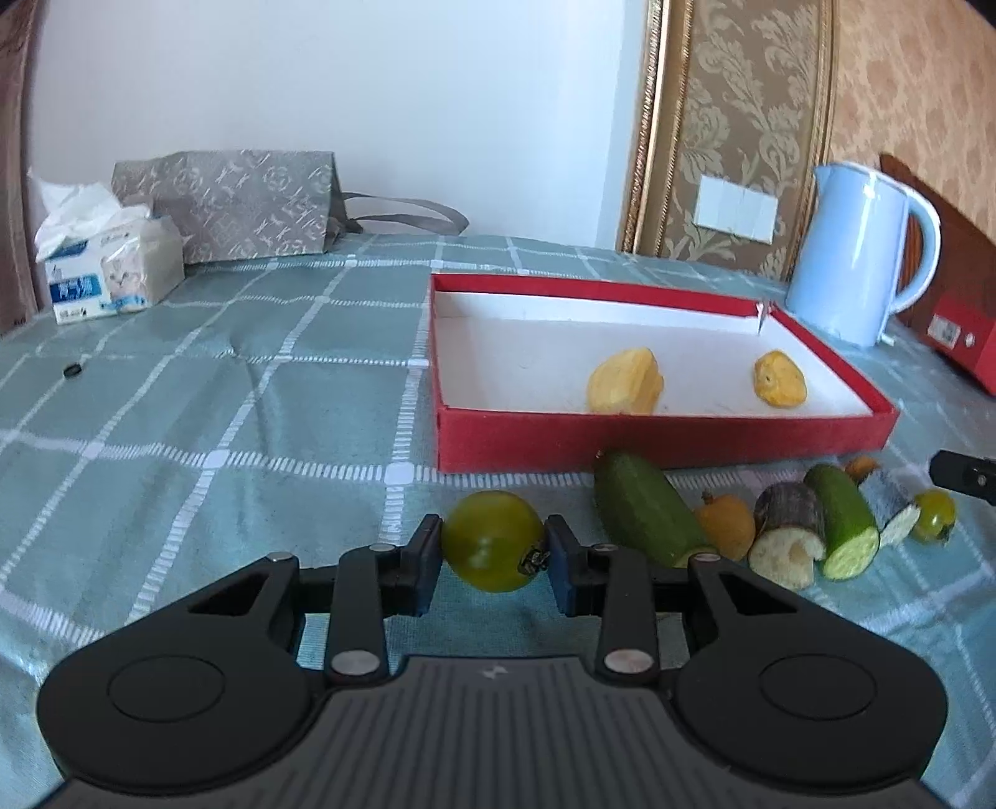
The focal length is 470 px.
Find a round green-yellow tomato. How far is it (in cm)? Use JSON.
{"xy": [493, 540], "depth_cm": 13.0}
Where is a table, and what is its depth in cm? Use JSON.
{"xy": [218, 386], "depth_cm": 24.4}
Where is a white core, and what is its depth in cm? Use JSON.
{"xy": [788, 536], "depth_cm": 15.1}
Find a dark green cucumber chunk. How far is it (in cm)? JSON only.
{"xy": [645, 508], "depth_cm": 15.8}
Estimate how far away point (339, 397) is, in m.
0.248
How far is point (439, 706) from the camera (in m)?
0.052
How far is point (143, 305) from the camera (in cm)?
33.3
